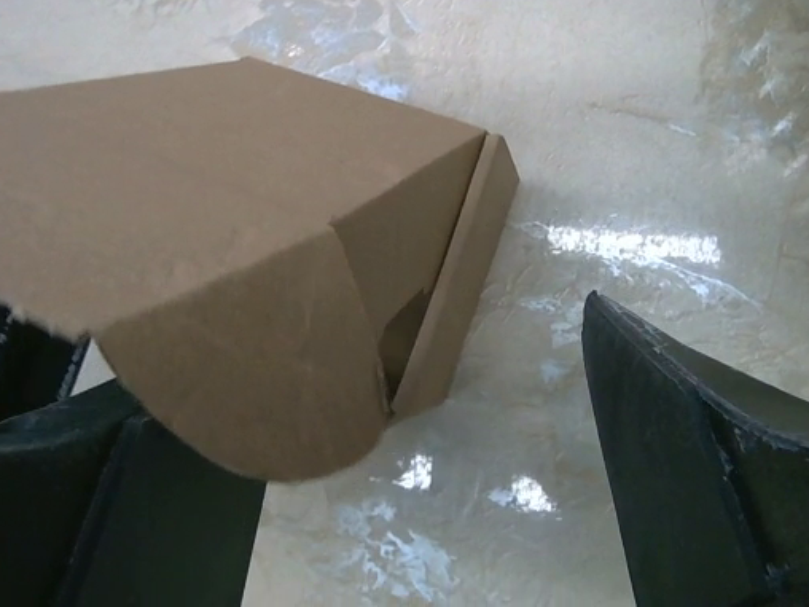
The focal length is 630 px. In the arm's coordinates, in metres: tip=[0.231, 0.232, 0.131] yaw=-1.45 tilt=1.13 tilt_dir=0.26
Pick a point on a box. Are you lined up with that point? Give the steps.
Box: pixel (266, 236)
Spot straight below the gripper: (517, 339)
Error right in the image ~ -0.019 m
Error up in the image ~ 0.009 m
Image right, in the arm's axes = (cos(yaw), sin(yaw)) = (cos(-1.45), sin(-1.45)) = (0.121, -0.993)
Image up, in the arm's axes = (-sin(yaw), cos(yaw)) = (0.993, 0.121)
Move = error right * image right + error up * image up = -0.019 * (0.121, -0.993) + 0.009 * (0.993, 0.121) = (0.007, 0.020) m
Target = tip + move = (0.231, 0.232) + (0.007, 0.020) = (0.238, 0.252) m
Length of the move = sqrt(0.007**2 + 0.020**2) = 0.021 m
Lined up (within 0.02 m)? 0.021 >= 0.02, so no
